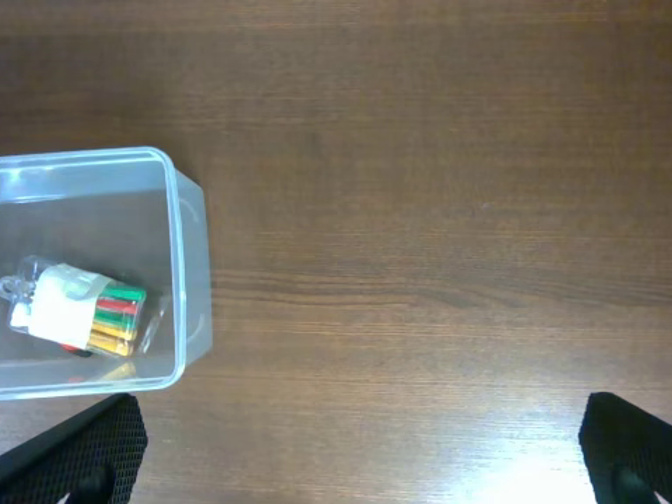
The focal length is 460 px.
Q: How far are the pincers' tips from the white label at x=69, y=286? Answer in m. Leave out the unit.
A: 0.398
Q: Which way is the container at x=97, y=210 from the gripper, left or right?
A: left
Q: how far in front of the tool tip is the container at x=97, y=210, along the approach
Answer in m. Leave out the unit.
A: 0.353
